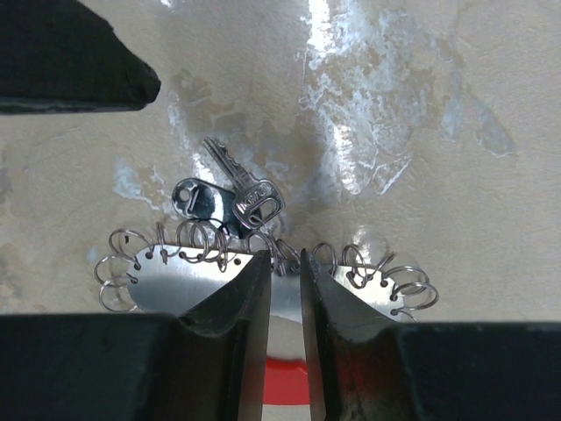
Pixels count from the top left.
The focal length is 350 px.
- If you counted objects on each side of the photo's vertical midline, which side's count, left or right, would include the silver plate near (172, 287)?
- Left
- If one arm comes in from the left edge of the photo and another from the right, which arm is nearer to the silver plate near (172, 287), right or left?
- Left
